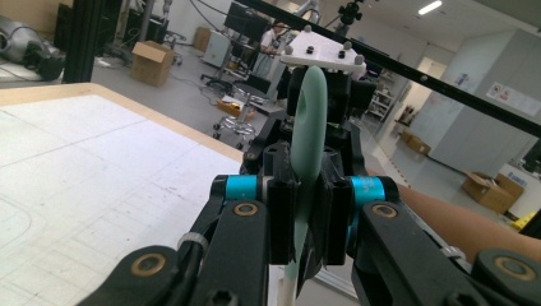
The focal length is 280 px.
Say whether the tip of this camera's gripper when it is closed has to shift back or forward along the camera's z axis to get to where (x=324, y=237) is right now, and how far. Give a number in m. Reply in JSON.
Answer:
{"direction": "back", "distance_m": 0.028}

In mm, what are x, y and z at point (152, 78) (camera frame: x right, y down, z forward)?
(-1092, -687, 2578)

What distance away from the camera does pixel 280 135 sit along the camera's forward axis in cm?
19.8

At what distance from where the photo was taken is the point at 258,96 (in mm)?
2131

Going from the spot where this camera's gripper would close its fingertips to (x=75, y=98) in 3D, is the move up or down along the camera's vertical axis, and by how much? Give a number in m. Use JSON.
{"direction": "up", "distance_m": 0.109}

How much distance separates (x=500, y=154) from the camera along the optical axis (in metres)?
3.80

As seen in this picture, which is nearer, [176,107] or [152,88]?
[176,107]

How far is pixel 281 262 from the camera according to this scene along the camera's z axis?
8.5 centimetres

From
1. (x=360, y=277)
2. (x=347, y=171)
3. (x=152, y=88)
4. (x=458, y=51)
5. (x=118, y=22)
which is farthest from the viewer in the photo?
(x=458, y=51)

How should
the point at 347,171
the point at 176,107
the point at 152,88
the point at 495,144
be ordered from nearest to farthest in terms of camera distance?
the point at 347,171, the point at 176,107, the point at 152,88, the point at 495,144

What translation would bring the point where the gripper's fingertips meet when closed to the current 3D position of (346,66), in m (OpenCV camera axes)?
(0.037, -0.059, 0.056)

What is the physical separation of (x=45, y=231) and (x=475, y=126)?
470.5 centimetres

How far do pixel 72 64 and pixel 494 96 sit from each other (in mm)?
4713

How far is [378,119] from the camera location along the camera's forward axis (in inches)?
169.70

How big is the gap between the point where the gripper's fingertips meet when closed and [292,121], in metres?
0.09

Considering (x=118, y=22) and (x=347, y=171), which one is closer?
(x=347, y=171)

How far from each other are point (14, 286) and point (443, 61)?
535.7 cm

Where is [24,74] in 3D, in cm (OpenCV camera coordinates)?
(-153.3, -48.5, 172.1)

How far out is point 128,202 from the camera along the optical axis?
0.35 meters

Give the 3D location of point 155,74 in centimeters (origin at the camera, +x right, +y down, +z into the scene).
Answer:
(-106.1, -71.8, 255.9)

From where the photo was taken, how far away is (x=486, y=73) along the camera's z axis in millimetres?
3705

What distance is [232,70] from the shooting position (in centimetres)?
380.6

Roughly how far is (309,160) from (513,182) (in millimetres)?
4481

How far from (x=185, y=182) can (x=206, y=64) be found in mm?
3721

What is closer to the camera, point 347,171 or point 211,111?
point 347,171

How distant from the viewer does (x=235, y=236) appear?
2.40 inches

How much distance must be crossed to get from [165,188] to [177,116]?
195.9 centimetres
